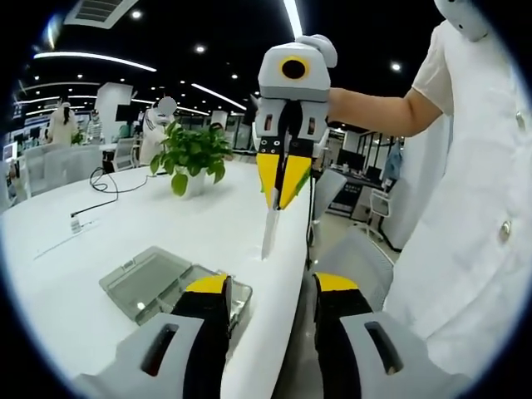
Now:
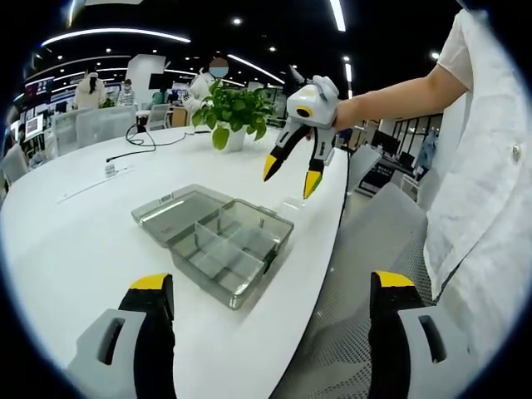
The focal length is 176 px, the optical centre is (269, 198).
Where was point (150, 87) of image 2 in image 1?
[117, 119]
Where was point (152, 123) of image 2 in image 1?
[119, 158]
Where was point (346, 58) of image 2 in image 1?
hidden
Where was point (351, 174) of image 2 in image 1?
[317, 204]
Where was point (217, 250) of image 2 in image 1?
hidden
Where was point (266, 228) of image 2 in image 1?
hidden
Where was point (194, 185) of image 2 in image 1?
[154, 248]
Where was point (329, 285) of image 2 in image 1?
[297, 338]
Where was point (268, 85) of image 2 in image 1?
[232, 113]
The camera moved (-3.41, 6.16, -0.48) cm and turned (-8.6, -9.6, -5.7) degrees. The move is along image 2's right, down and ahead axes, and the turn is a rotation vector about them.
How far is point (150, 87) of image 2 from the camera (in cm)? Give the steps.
Match in image 1: (117, 119)
Lens distortion: too large to triangulate
Depth ≈ 241.1 cm
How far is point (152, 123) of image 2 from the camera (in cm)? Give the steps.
Match in image 1: (119, 158)
Lens distortion: too large to triangulate
Depth ≈ 215.8 cm
